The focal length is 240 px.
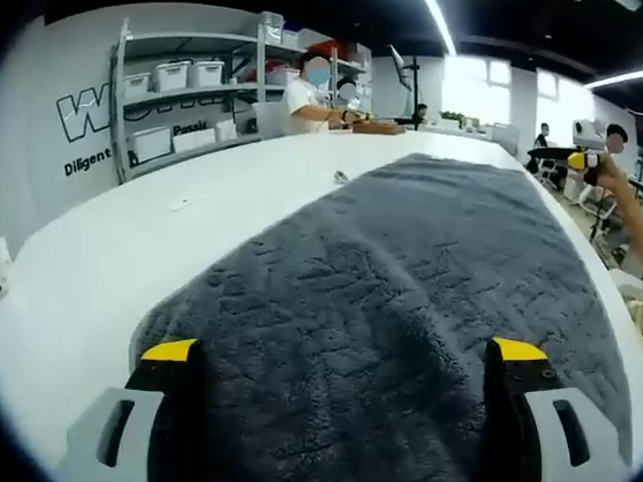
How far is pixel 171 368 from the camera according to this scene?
0.07 m

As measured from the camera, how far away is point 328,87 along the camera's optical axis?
3316mm

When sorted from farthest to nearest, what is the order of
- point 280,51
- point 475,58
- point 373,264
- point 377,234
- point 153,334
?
point 475,58
point 280,51
point 377,234
point 373,264
point 153,334

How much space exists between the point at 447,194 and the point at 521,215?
0.11m

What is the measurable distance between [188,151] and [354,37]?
4.51 m

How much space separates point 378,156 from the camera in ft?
2.01

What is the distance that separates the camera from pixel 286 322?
13.3 cm

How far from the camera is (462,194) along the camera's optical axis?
0.31 metres

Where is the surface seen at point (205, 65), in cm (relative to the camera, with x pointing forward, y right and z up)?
(158.8, -108.8, 155.7)

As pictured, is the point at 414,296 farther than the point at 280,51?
No

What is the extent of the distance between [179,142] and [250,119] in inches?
48.16

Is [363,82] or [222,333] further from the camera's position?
[363,82]

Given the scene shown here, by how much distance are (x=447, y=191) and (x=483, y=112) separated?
20.353ft

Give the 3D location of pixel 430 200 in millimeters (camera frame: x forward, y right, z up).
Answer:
(288, 139, 53)

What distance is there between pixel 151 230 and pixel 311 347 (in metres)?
0.28

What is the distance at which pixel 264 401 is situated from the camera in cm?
8.9

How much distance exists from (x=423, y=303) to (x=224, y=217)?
9.82 inches

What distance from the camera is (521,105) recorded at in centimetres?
365.4

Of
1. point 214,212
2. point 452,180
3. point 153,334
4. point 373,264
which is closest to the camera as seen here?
point 153,334

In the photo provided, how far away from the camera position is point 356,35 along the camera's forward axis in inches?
148.97

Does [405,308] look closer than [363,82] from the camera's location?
Yes

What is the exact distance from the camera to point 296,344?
4.74 inches

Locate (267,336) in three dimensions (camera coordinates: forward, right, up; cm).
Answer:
(12.5, -3.0, -5.2)
